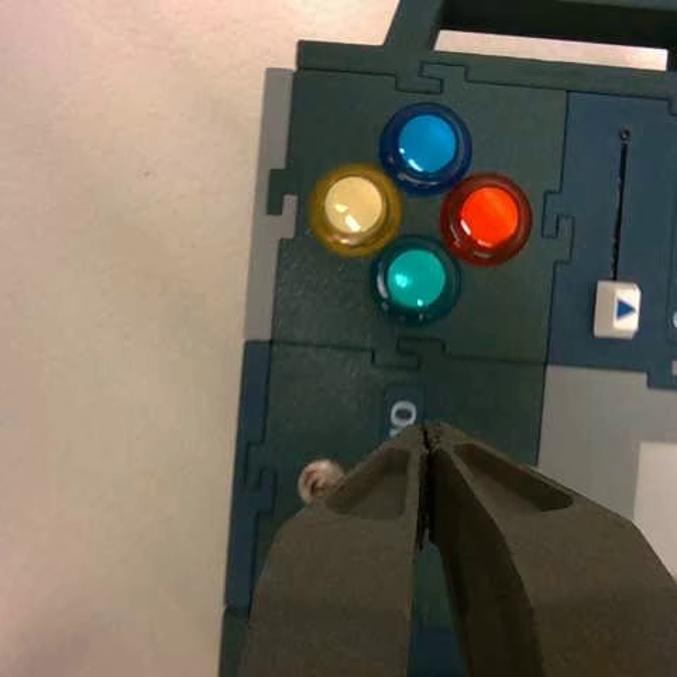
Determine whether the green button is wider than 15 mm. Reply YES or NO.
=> YES.
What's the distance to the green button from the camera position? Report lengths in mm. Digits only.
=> 208
